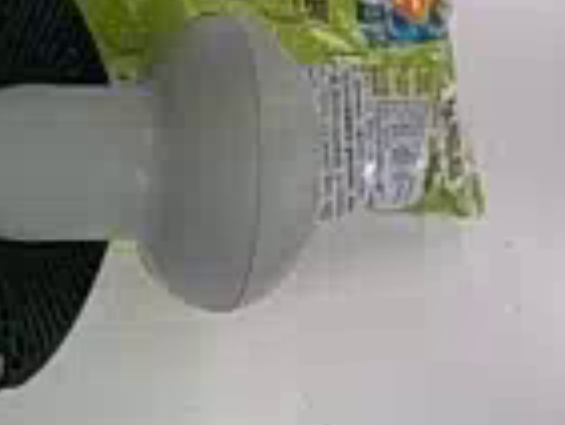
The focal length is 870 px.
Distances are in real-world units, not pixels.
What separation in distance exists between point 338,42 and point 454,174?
0.09 m

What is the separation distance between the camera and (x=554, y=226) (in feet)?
1.69

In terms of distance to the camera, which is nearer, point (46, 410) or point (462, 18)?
point (46, 410)

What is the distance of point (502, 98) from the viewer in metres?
0.49

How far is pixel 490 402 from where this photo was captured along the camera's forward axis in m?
0.44

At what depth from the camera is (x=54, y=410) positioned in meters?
0.27

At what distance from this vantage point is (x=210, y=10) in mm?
281

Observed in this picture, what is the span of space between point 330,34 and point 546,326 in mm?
257

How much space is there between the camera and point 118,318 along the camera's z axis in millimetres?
292

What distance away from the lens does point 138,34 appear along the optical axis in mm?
273

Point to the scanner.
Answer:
(222, 162)

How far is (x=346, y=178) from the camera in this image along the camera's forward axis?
0.31m

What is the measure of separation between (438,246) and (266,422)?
0.450ft

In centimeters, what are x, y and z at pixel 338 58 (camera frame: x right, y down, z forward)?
(2.1, -5.6, 31.4)

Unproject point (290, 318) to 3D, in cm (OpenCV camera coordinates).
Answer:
(0.4, 4.1, 34.6)
